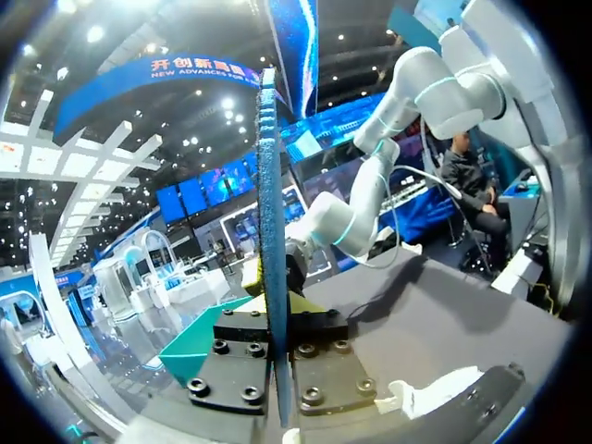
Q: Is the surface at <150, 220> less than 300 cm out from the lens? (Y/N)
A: N.
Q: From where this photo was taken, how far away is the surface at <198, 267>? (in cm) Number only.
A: 567
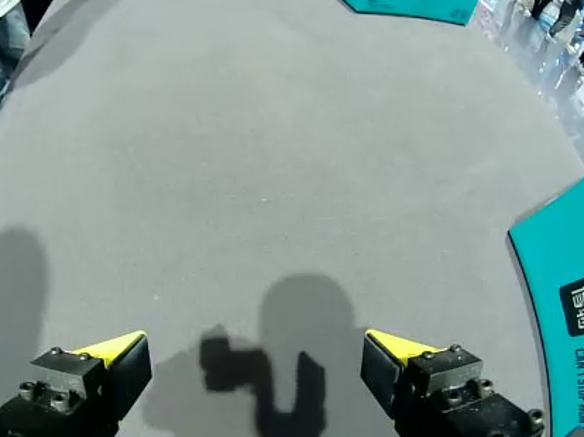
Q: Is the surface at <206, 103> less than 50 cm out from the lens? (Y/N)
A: Y.
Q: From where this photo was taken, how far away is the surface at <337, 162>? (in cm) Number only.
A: 28
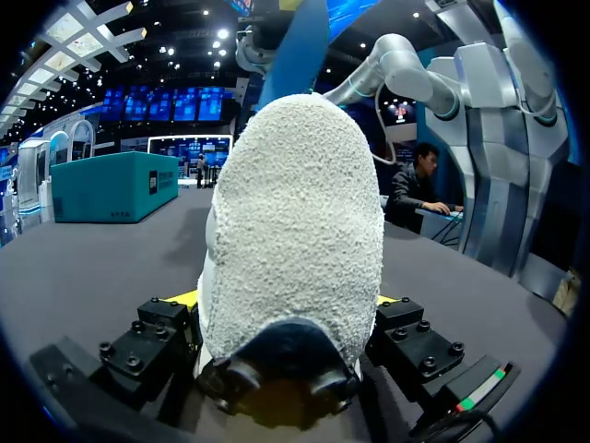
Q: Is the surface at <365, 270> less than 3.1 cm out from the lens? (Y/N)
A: N.
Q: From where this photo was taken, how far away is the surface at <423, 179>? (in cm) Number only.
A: 123
